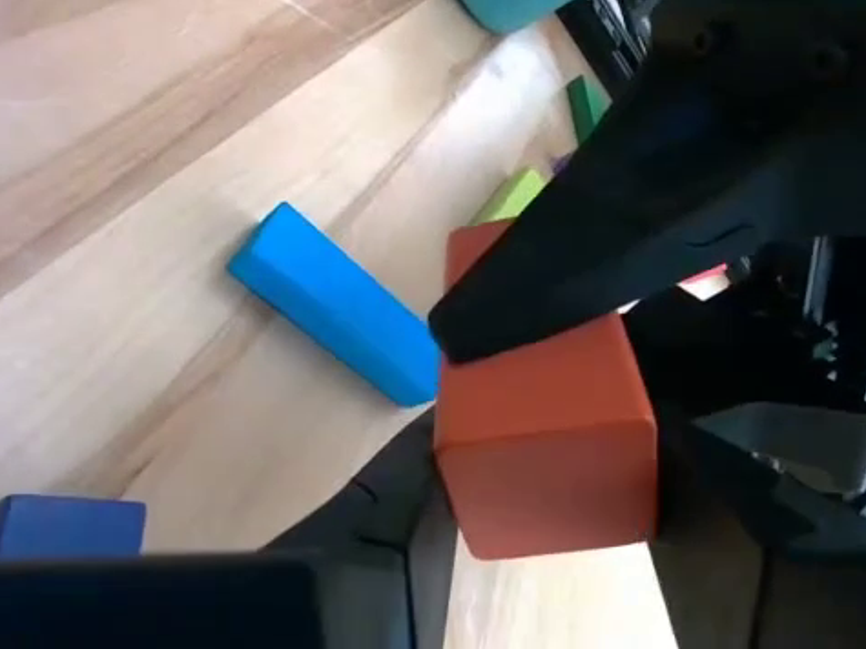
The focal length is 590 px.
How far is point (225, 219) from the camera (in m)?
0.178
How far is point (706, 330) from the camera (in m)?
0.137
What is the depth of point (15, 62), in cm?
14.7
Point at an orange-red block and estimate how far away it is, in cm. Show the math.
Location: (544, 440)
Opposite edges: (443, 479), (654, 419)
Span in pixels = sqrt((654 - 443)**2 + (479 - 419)**2) = 219 px
Real span ~ 2.9 cm
Distance = focal length * real span / span in pixels = 590 * 2.9 / 219 = 7.8 cm
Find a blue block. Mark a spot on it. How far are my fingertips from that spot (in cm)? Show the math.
Where the fingertips would meet: pixel (537, 426), depth ~ 10.9 cm
Blue block: pixel (292, 267), depth ~ 17.2 cm
Forward = object depth - fingertip depth = 17.2 - 10.9 = 6.3 cm
Right of the fingertips ~ -6.5 cm
Down from the fingertips ~ -3.5 cm
Distance = sqrt(forward**2 + right**2 + down**2) = sqrt(6.3**2 + (-6.5)**2 + (-3.5)**2) = 9.7 cm
